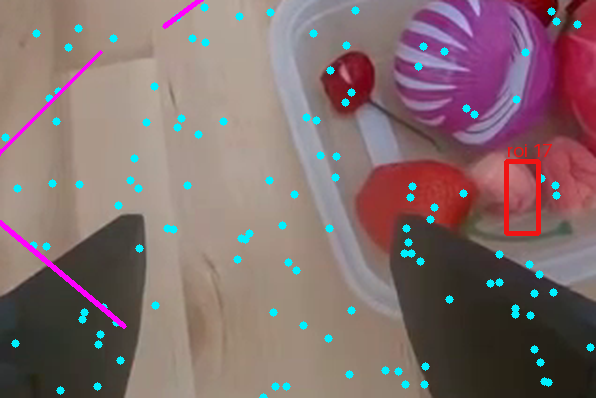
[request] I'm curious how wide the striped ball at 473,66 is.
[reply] 57 mm
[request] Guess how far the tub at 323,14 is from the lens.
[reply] 269 mm
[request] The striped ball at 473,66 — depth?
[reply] 212 mm
